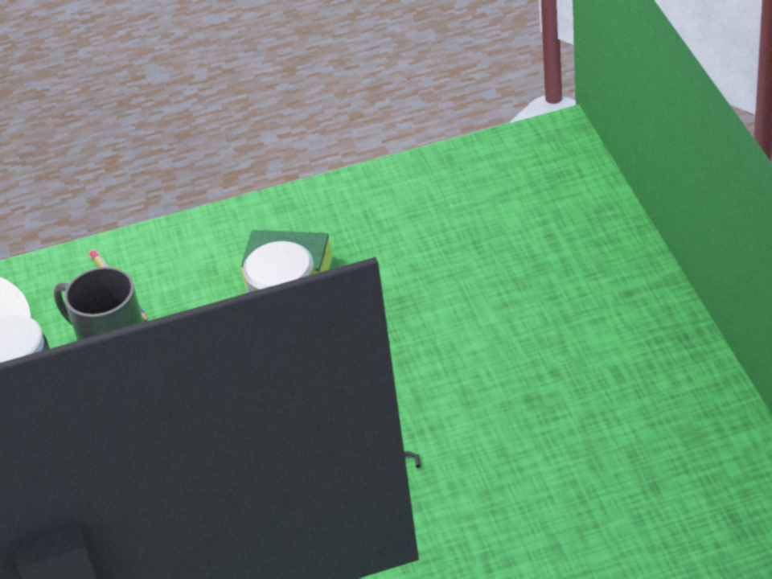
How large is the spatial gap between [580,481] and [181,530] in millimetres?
467

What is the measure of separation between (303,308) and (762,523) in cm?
59.7

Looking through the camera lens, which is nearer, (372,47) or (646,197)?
(646,197)

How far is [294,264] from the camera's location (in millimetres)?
1917

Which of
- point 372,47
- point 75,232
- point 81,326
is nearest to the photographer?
point 81,326

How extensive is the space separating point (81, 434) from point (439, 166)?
2.811ft

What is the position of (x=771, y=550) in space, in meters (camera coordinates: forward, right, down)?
(1.735, 0.364, 0.247)

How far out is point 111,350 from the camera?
1.36 metres

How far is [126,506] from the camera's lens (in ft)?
4.86

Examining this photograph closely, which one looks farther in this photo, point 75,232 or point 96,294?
point 75,232

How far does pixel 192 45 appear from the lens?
12.926 ft

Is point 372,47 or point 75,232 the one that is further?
point 372,47

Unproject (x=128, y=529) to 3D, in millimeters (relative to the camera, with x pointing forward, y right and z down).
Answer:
(1500, -211, 196)

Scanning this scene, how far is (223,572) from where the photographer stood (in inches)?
61.94

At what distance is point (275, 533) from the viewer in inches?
61.38

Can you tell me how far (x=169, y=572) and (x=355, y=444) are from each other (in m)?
0.20

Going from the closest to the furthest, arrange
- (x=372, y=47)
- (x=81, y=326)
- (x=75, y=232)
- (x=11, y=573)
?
(x=11, y=573) → (x=81, y=326) → (x=75, y=232) → (x=372, y=47)

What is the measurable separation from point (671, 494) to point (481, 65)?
2.11 m

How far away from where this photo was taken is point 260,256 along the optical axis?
6.334ft

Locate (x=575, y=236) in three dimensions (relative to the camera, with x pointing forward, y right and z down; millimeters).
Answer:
(2067, 213, -60)

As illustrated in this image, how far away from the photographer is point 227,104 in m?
3.78

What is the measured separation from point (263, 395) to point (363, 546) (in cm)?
23.0

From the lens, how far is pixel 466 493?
5.968 feet
